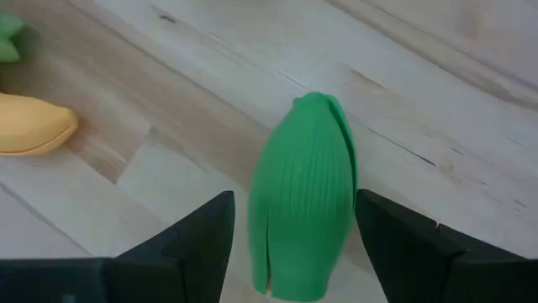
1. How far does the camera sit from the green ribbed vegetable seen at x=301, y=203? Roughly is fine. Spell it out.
ten centimetres
